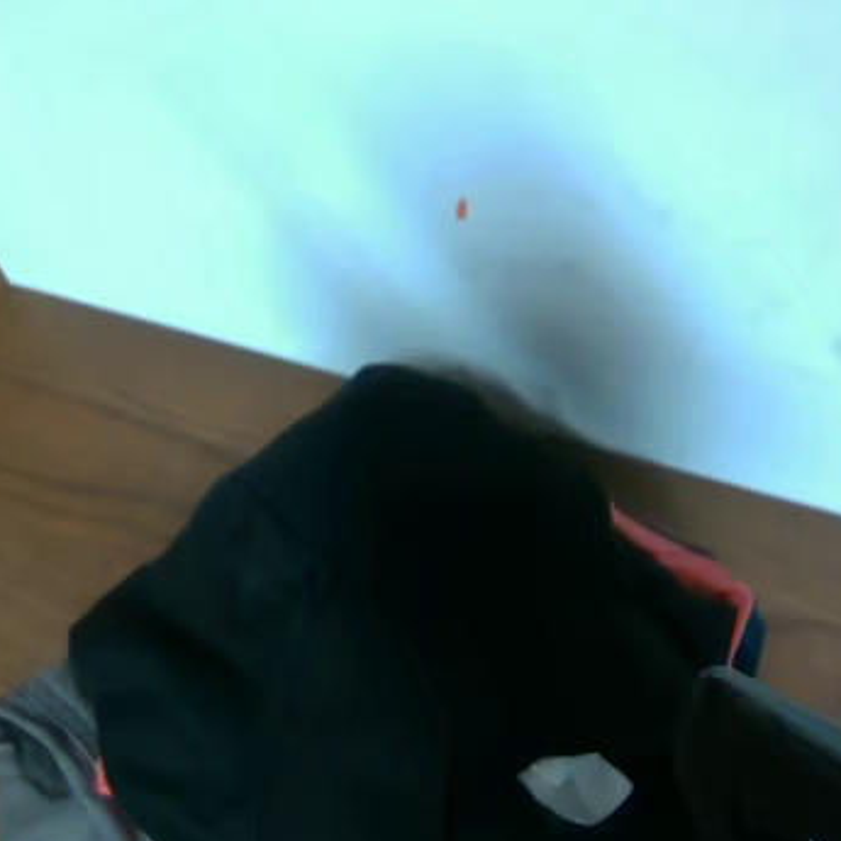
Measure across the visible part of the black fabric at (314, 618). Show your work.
Real size ≈ 26.4 cm
Edges: (81, 620), (732, 616)
Size in pixels = √((732 - 81)² + (620 - 616)²) = 651 px
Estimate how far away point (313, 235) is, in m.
0.434
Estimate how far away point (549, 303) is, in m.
0.406
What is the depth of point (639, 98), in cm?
29.9
